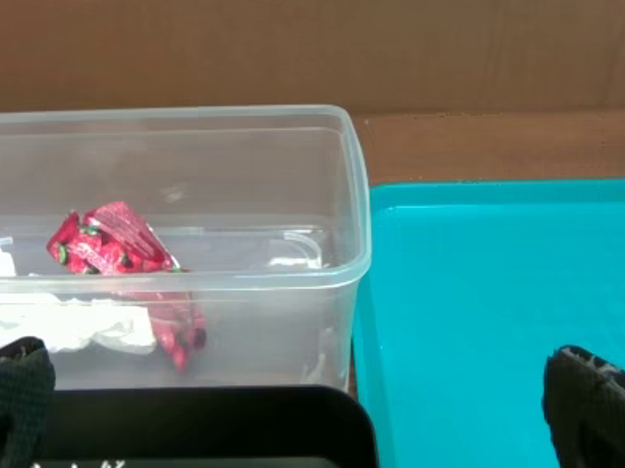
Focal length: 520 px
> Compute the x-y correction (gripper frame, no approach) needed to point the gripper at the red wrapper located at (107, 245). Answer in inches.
Left 5.1 in / down 4.4 in.
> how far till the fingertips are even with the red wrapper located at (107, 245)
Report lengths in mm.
215 mm.
